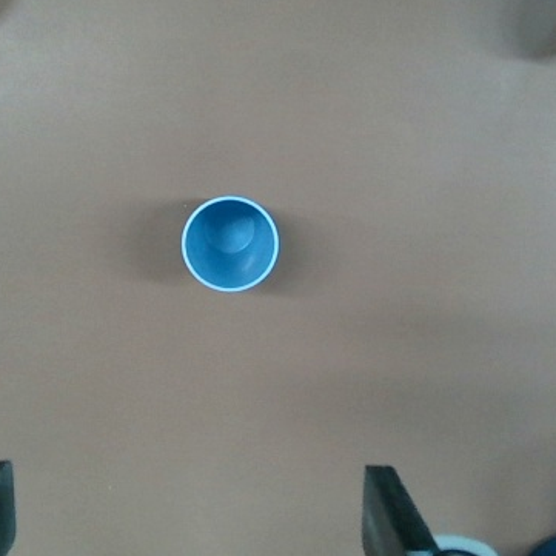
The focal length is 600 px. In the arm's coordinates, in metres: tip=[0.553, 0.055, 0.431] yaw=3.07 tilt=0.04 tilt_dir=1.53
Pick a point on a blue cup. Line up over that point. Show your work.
Blue cup: pixel (231, 244)
Spot straight below the gripper: (216, 263)
Offset right in the picture ≈ 0.014 m
Offset up in the picture ≈ 0.012 m
Picture right, in the arm's axes = (cos(yaw), sin(yaw)) = (cos(3.07), sin(3.07)) = (-0.997, 0.072)
Picture up, in the arm's axes = (-sin(yaw), cos(yaw)) = (-0.072, -0.997)
Move = offset right * picture right + offset up * picture up = 0.014 * (-0.997, 0.072) + 0.012 * (-0.072, -0.997) = (-0.015, -0.011) m
New position = tip + move = (0.553, 0.055) + (-0.015, -0.011) = (0.538, 0.044) m
Length of the move = sqrt((-0.015)^2 + (-0.011)^2) = 0.019 m
Lined up before moving (within 0.02 m)? 0.019 < 0.02, so yes
